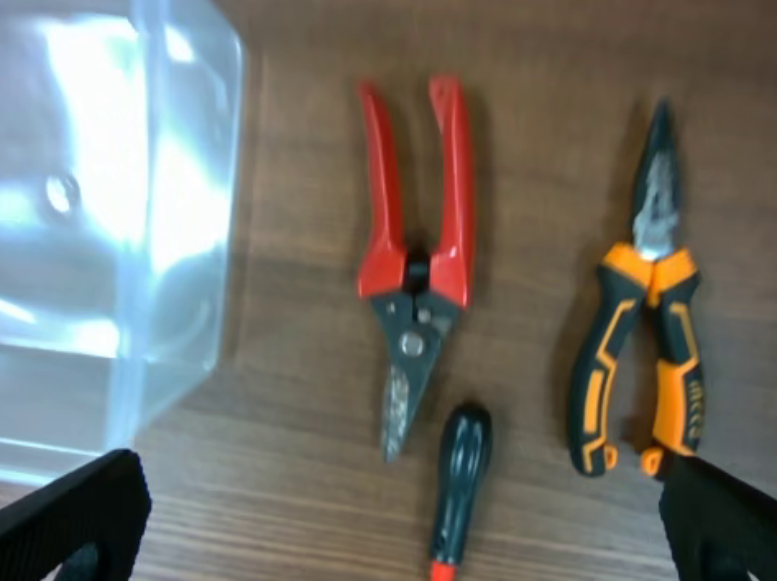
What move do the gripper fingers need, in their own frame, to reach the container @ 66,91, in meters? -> Left: 0.163m, up: 0.050m, forward: 0.194m.
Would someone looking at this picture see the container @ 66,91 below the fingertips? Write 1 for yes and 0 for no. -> 0.
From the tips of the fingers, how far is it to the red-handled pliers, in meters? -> Roughly 0.146m.
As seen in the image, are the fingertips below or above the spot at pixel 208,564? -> Above.
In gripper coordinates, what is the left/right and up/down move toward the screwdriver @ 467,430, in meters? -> Right: 0.026m, down: 0.085m.
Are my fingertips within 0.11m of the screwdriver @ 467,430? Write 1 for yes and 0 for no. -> 0
